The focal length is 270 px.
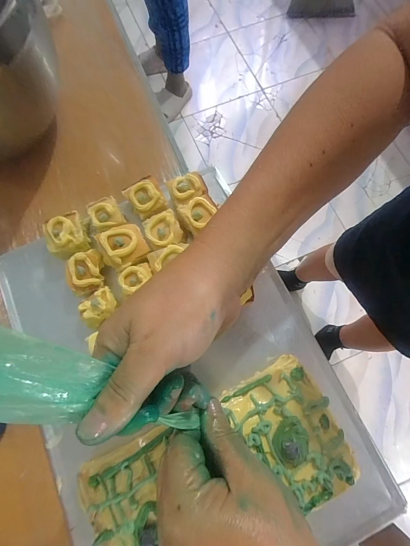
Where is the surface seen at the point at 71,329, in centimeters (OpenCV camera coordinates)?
(-13.3, 5.6, 27.5)

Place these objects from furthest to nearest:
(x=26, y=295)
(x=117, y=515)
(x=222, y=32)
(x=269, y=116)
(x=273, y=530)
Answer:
1. (x=222, y=32)
2. (x=269, y=116)
3. (x=26, y=295)
4. (x=117, y=515)
5. (x=273, y=530)

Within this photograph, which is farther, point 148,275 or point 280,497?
point 148,275

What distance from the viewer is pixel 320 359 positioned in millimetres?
251

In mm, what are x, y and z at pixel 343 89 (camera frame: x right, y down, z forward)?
(85, -113, 169)

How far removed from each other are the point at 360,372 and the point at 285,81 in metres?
1.329

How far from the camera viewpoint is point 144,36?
4.492 feet

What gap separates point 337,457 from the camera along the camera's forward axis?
0.205m

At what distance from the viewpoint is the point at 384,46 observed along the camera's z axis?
0.560 feet

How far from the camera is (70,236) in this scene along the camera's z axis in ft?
0.850

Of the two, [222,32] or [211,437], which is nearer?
[211,437]

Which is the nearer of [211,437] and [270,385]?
[211,437]

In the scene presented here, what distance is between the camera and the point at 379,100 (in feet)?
0.549

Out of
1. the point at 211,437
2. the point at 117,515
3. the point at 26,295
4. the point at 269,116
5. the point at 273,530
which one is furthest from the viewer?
the point at 269,116

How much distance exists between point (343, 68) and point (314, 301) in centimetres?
88.0

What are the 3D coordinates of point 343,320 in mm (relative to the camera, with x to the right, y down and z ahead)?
(481, 165, 956)

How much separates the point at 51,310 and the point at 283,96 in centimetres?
141.0

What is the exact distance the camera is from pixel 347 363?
0.985 meters

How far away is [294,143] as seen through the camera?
17.2 centimetres

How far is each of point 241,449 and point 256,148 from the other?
125.5 cm

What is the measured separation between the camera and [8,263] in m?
0.270

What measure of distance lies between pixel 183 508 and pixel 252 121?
1.409 meters

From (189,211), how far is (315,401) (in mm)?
195
